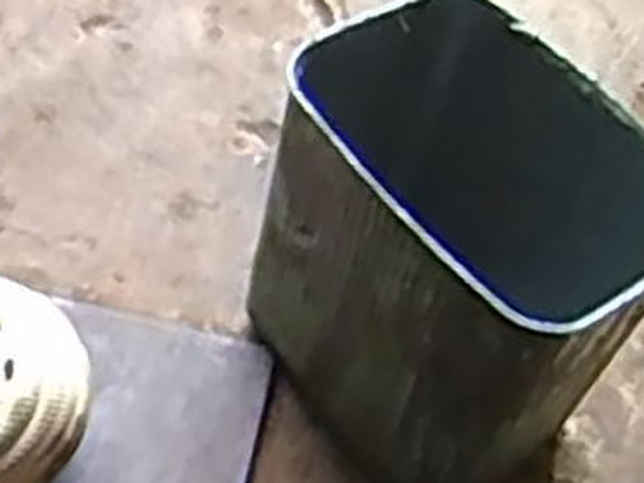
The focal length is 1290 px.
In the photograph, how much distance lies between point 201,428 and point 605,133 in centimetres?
21.5

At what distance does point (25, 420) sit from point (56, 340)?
0.041m

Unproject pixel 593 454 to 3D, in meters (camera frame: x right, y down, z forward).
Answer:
(0.126, 0.098, 0.612)

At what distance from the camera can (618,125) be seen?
0.522 meters

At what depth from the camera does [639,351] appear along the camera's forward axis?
65.6 centimetres

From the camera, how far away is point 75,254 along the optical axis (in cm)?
63.9

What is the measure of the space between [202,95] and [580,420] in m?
0.277

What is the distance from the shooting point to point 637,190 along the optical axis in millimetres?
519

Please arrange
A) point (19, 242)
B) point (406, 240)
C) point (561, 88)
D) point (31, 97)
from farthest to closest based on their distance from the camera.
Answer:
point (31, 97)
point (19, 242)
point (561, 88)
point (406, 240)

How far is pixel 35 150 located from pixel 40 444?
8.94 inches

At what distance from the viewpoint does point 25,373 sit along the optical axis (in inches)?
19.94

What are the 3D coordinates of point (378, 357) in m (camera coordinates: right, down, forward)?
(0.024, 0.048, 0.543)

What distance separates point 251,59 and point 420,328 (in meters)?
0.317

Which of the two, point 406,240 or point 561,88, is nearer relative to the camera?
point 406,240

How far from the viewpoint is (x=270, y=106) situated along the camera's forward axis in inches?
28.78

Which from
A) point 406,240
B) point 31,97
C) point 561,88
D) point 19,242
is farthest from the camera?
point 31,97

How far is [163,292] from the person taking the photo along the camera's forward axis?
2.072 ft

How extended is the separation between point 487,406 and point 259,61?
348mm

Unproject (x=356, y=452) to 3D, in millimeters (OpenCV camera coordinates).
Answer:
(15, 93, 582)

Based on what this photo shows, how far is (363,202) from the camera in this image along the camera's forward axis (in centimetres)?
48.1

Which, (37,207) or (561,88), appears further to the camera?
(37,207)

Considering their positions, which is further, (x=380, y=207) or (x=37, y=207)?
(x=37, y=207)

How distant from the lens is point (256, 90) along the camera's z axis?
73.9 centimetres
